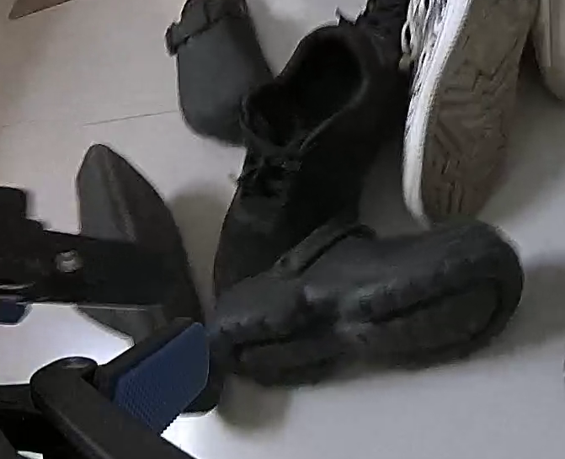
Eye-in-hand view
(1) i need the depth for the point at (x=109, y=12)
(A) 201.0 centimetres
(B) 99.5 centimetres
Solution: (B)
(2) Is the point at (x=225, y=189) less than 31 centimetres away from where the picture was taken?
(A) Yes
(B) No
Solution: (B)
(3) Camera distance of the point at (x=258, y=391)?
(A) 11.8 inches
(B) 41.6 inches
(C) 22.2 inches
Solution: (C)
